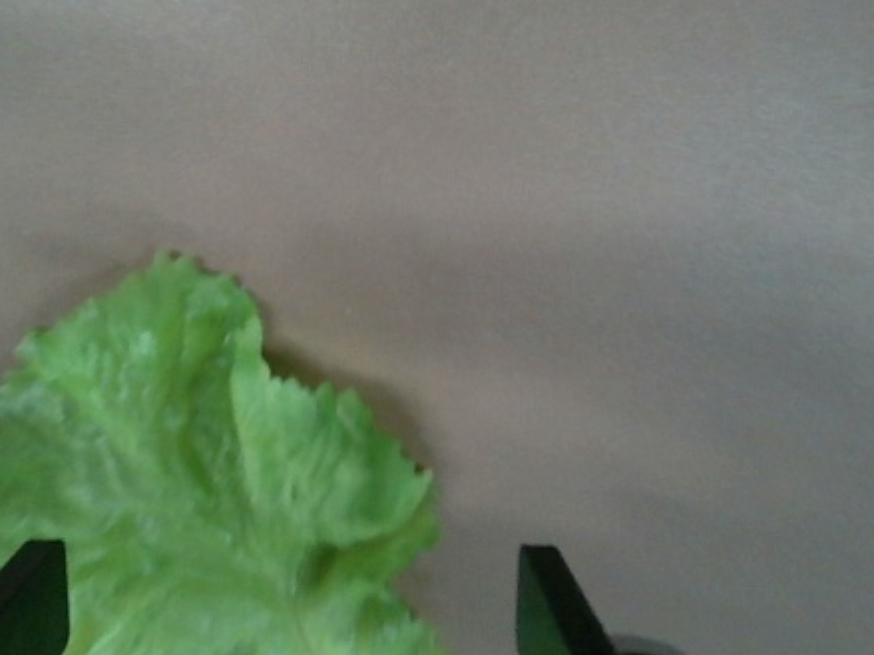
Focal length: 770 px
Give the along-axis distance from the fingertip plane to the lettuce seen at (235,512).
Looking down the gripper's axis, the fingertips are behind the lettuce seen at (235,512) by 29 millimeters.
Align with the lettuce seen at (235,512): left or right?
From the hand's current position, the lettuce seen at (235,512) is to the left.
